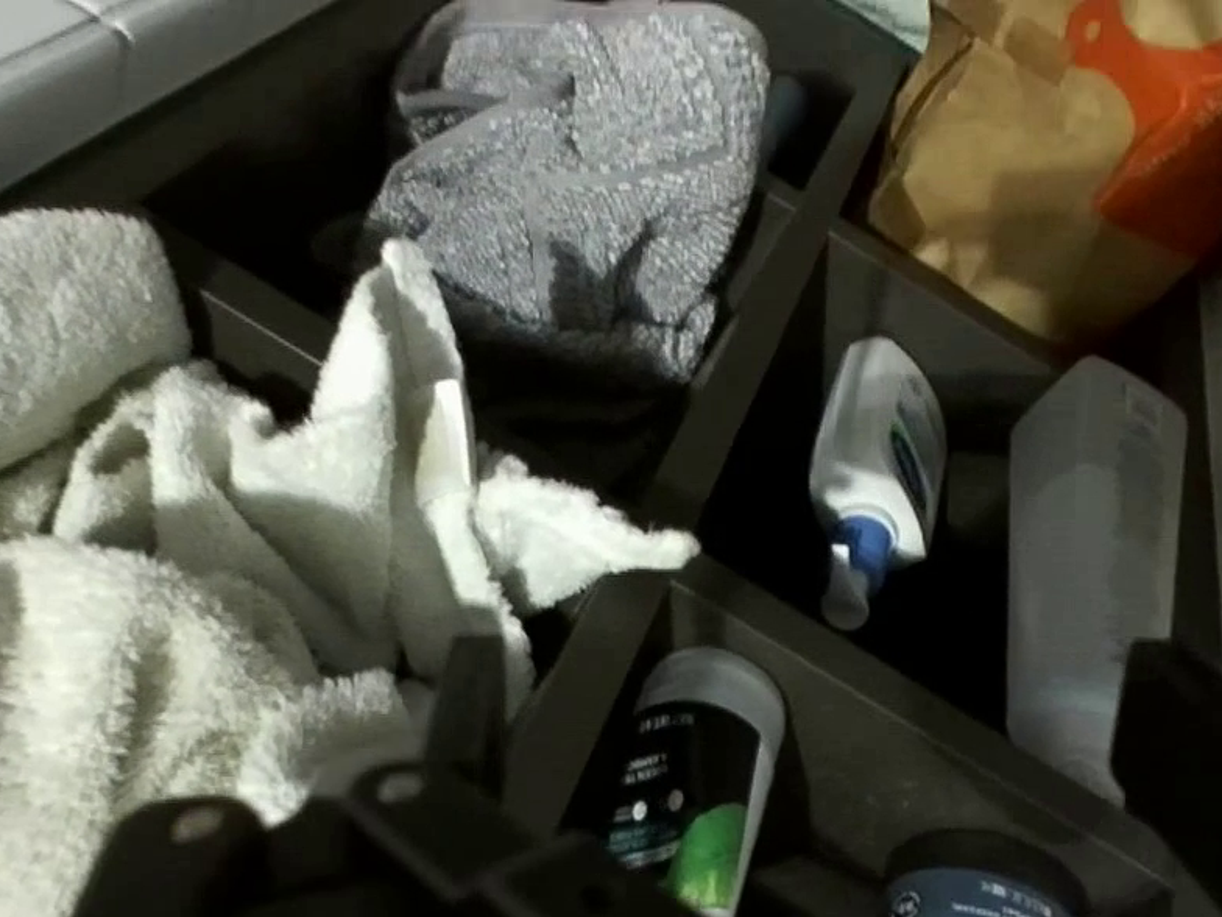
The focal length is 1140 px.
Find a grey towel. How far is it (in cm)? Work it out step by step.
Position in the image: (603, 186)
Edges: (409, 136), (746, 207)
Apparent span = √((746 - 409)² + (207 - 136)²) = 344 px
Real span ≈ 15.6 cm
Depth = focal length × real span / apparent span = 1140 × 15.6 / 344 = 51.7 cm
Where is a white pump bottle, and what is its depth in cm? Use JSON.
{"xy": [882, 439], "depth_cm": 51.9}
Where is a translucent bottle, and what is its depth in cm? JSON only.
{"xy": [1091, 548], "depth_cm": 46.9}
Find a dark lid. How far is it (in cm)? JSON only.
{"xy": [981, 855], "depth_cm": 36.9}
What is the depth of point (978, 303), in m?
0.575
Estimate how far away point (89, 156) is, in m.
0.364
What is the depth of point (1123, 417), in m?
0.528
